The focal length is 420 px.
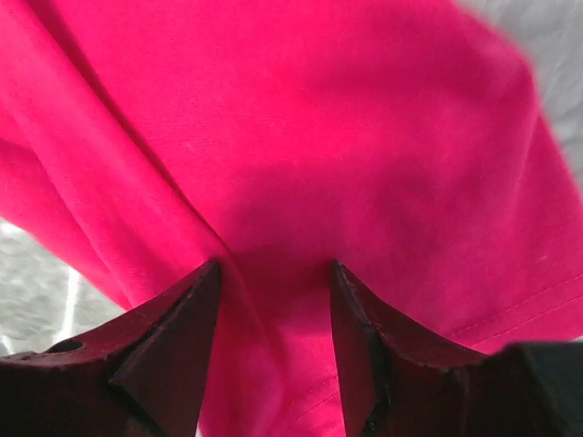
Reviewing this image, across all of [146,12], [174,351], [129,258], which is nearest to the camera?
[174,351]

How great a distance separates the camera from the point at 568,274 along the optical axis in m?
0.148

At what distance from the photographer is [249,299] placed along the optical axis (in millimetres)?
156

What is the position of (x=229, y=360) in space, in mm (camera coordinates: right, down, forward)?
(-24, 55, 161)

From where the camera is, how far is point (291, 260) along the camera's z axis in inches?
5.86

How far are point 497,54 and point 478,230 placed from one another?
5.6 cm

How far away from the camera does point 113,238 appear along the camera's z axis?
0.145m

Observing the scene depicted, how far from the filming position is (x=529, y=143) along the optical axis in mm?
132

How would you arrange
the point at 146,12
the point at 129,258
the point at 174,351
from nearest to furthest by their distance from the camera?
the point at 174,351
the point at 146,12
the point at 129,258

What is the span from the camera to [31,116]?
13.0cm

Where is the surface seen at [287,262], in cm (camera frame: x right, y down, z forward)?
(-0.2, 1.6, 14.9)

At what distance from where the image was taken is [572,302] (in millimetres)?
149

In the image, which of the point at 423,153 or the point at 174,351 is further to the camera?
the point at 423,153

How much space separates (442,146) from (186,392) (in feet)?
0.339

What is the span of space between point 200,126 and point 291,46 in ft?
0.124

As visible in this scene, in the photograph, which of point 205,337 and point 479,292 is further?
point 479,292

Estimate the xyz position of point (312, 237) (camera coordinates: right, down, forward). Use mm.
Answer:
(7, 7, 146)

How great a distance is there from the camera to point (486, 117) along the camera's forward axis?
127 mm

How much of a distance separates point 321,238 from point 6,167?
109 mm

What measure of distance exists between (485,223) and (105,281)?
0.449ft

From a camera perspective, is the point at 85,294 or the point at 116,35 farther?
the point at 85,294

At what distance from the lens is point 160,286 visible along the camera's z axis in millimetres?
153
